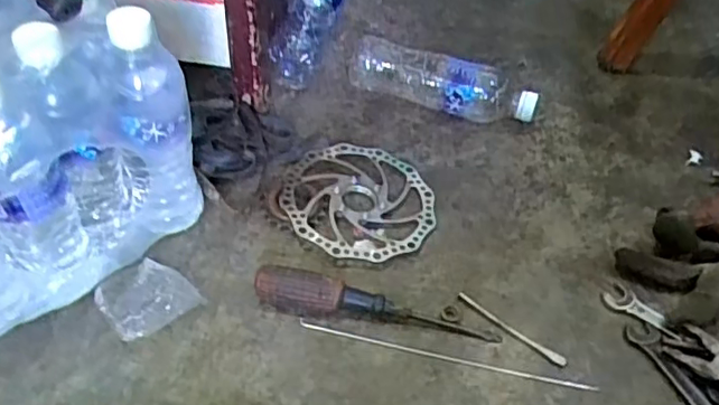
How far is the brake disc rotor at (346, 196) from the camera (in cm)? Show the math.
Edge pixels: (277, 203), (435, 203)
Actual size across the view ≈ 15.6 cm
Size in pixels = 435 - 277 = 158 px
Focal length ≈ 670 px
Distance from the camera = focal length × actual size / size in pixels = 670 × 15.6 / 158 = 66.2 cm
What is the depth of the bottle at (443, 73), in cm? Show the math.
Edge pixels: (352, 57), (536, 108)
Actual size across the view ≈ 21.6 cm
Size in pixels = √((536 - 352)² + (108 - 57)²) = 191 px
Distance from the camera = focal length × actual size / size in pixels = 670 × 21.6 / 191 = 75.8 cm
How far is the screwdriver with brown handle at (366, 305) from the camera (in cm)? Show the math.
Edge pixels: (253, 282), (499, 336)
Actual size across the view ≈ 21.7 cm
Size in pixels = √((499 - 253)² + (336 - 282)²) = 252 px
Distance from the camera = focal length × actual size / size in pixels = 670 × 21.7 / 252 = 57.7 cm
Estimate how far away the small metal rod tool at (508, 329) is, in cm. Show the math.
Edge pixels: (457, 296), (566, 365)
Actual size across the view ≈ 11.1 cm
Size in pixels = √((566 - 457)² + (365 - 296)²) = 129 px
Distance from the camera = focal length × actual size / size in pixels = 670 × 11.1 / 129 = 57.7 cm
